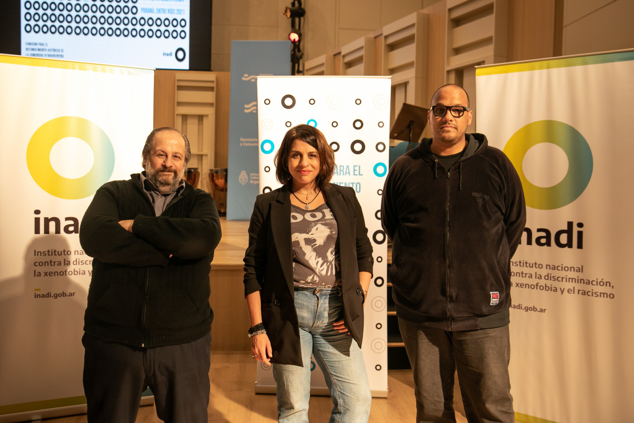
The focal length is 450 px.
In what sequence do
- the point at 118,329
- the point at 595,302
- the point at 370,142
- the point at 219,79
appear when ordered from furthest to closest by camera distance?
the point at 219,79 > the point at 370,142 > the point at 595,302 > the point at 118,329

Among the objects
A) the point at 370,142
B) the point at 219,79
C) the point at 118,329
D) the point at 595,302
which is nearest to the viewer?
the point at 118,329

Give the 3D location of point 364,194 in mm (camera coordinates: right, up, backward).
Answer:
(277, 100, -2611)

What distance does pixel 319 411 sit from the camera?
257cm

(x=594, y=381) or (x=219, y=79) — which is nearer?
(x=594, y=381)

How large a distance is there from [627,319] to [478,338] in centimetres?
93

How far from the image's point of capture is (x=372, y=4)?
667 cm

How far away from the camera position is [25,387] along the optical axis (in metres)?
2.34

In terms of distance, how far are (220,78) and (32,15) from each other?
2470 mm

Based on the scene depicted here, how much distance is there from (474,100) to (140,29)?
4.61m

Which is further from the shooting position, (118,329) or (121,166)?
(121,166)

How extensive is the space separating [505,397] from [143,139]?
2.12 meters

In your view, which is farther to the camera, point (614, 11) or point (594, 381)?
point (614, 11)

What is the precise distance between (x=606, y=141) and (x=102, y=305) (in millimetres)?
2218

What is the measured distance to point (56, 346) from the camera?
2.37 metres

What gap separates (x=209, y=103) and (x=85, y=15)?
1915mm

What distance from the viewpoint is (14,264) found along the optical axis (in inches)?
89.3

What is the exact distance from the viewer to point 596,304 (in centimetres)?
210

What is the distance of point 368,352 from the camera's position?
2.68 m

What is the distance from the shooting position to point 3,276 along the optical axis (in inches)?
89.0

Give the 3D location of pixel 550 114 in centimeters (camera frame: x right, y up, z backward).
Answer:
(115, 48, -219)

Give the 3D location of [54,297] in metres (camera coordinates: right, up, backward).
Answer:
(-1.38, -0.45, -2.34)

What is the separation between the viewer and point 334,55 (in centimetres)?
640
